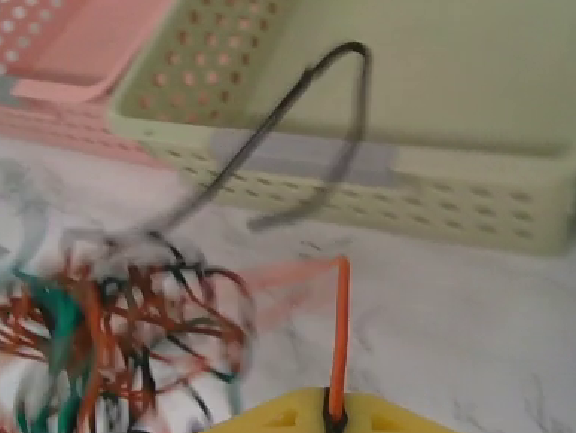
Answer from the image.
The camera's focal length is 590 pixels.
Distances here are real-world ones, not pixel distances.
* **measured distance the point at (390,79) to the point at (459,281):** 0.133 metres
* **measured depth of the point at (250,34):** 0.359 metres
* **distance from camera to the point at (0,393):** 0.322 metres
* **the point at (459,281) camera distance:** 0.260 metres
